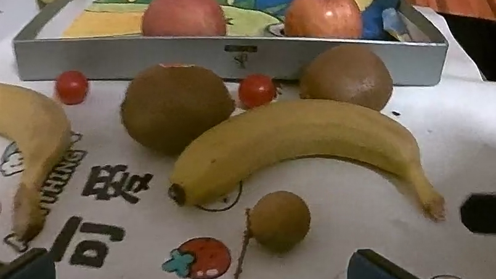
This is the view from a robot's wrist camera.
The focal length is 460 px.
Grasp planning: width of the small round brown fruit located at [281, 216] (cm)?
2.9 cm
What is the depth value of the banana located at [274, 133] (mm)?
250 mm
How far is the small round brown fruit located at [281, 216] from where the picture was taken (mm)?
202 mm
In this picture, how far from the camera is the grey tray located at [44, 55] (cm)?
34.8 cm
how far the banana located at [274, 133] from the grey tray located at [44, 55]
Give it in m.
0.204 m
